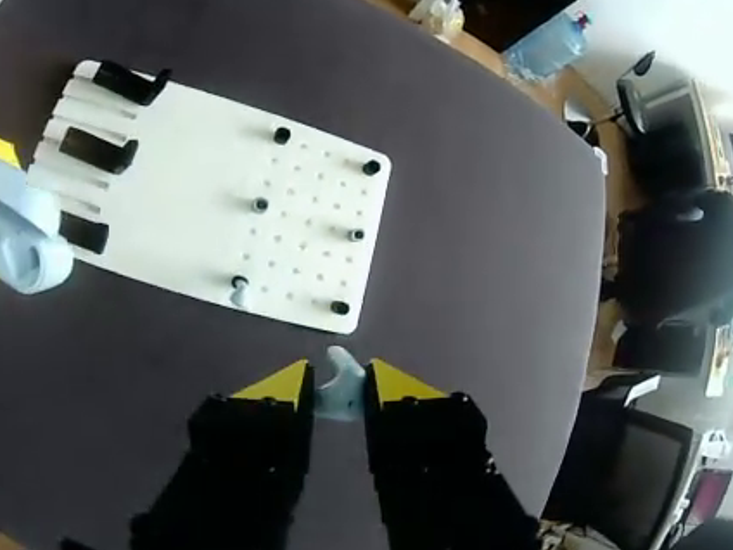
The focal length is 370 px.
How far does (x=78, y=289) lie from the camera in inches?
8.39

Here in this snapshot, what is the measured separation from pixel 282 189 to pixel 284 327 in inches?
4.28

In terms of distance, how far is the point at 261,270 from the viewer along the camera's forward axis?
26.8cm

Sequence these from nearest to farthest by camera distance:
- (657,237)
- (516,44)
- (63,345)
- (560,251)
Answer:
(63,345)
(560,251)
(657,237)
(516,44)

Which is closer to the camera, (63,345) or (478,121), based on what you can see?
(63,345)

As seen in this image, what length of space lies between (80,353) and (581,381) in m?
0.582

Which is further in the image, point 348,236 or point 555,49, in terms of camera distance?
point 555,49

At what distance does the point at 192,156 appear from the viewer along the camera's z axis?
0.806 ft

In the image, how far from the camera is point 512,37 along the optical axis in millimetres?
1308

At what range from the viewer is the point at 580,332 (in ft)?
1.452

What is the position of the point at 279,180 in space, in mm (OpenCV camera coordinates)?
(-68, -73, 274)

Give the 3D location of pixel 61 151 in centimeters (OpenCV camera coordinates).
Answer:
(-21.8, -8.1, 18.2)

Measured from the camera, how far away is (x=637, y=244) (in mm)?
1182

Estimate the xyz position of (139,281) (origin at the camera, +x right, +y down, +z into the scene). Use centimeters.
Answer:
(-16.8, 0.9, 23.4)

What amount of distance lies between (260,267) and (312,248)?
44mm

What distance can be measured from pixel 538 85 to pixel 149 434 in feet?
6.489

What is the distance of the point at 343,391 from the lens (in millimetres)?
105

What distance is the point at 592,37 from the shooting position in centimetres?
137.3

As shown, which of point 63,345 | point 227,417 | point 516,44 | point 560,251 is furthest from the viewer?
point 516,44

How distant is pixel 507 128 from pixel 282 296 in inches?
12.73

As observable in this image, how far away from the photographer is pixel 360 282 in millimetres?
301

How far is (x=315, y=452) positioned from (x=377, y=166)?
252mm
